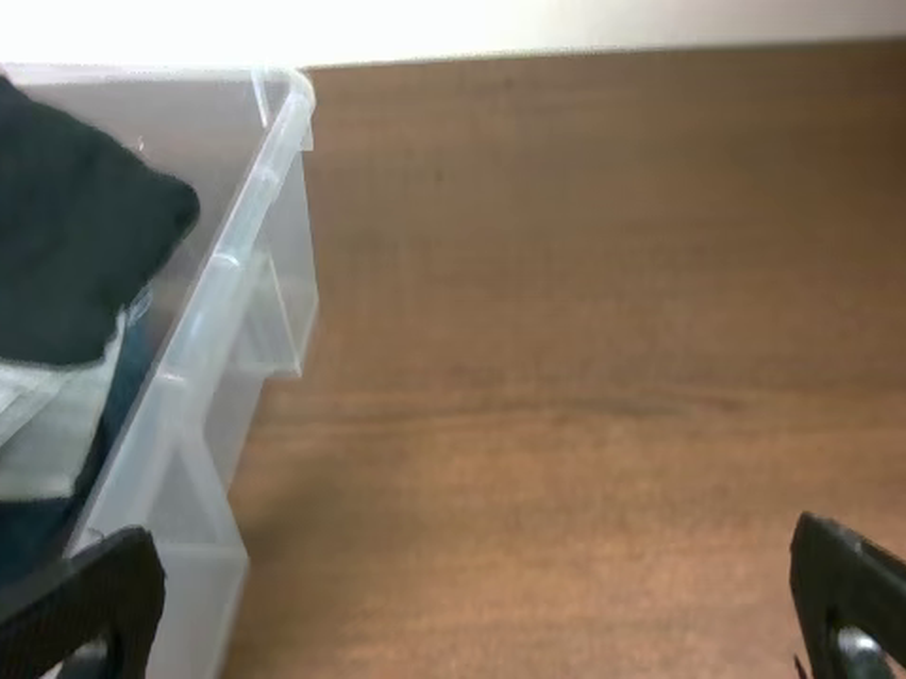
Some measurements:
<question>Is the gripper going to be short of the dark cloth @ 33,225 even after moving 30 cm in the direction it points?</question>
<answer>No</answer>
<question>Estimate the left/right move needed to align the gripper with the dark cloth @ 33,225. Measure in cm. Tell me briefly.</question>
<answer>It's 17.2 cm to the left.</answer>
